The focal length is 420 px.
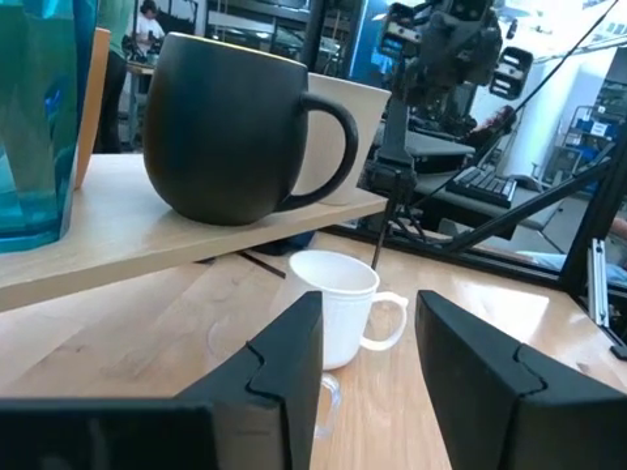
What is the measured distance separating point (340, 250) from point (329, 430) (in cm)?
40.6

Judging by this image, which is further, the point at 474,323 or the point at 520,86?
the point at 520,86

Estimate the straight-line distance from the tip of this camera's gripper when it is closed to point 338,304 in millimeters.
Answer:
258

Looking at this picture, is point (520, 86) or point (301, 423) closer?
point (301, 423)

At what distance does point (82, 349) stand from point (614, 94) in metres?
5.086

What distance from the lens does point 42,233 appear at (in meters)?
0.204

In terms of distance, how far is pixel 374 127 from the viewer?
0.358m

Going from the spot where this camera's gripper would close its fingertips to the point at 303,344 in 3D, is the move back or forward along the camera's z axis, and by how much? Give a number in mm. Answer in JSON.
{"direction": "back", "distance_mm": 34}

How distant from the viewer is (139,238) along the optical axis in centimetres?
23.7

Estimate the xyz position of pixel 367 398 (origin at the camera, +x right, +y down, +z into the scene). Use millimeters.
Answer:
(49, 146, 374)

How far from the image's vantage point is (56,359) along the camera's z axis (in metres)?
0.348

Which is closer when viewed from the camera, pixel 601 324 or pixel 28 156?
pixel 28 156

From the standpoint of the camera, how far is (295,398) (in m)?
0.068

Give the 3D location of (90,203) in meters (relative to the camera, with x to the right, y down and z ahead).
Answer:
(-0.140, -0.020, 0.272)

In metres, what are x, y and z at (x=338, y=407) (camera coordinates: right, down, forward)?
(0.022, 0.147, 0.356)

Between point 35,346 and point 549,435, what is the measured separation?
40.9 centimetres

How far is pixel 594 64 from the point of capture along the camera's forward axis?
407.3 centimetres

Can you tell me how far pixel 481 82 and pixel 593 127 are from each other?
457.3cm

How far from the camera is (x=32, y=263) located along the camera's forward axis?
192mm

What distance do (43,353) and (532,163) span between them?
4.840 meters

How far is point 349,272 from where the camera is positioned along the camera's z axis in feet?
1.384

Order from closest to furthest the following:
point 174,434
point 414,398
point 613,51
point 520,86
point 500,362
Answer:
point 174,434 → point 500,362 → point 414,398 → point 520,86 → point 613,51

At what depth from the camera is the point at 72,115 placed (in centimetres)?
19.6

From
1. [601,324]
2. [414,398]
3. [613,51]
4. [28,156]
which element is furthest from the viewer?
[613,51]

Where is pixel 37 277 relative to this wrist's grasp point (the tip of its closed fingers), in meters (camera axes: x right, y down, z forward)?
(-0.131, -0.003, 0.072)

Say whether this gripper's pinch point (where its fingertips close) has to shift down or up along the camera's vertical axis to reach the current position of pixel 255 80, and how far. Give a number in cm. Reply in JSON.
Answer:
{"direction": "up", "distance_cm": 10.5}

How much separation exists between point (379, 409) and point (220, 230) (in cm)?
21.5
